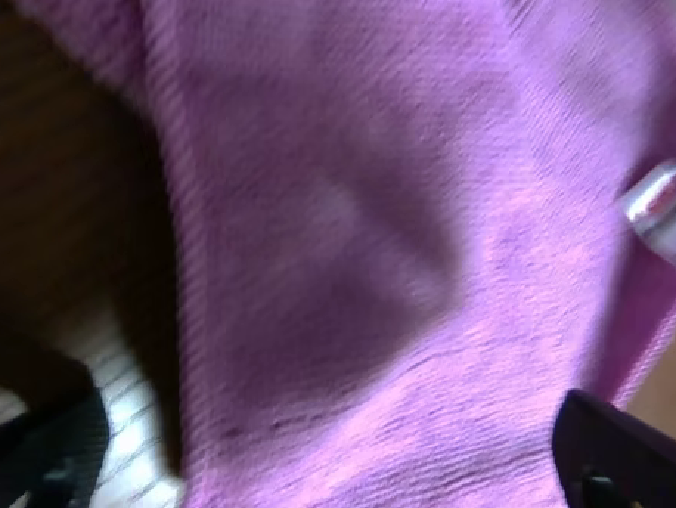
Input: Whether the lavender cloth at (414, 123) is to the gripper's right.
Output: yes
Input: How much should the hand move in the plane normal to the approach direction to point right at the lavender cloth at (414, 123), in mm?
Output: It's 21 mm right and 48 mm up.
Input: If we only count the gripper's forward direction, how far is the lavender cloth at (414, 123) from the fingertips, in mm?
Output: Roughly 41 mm ahead of the tips.
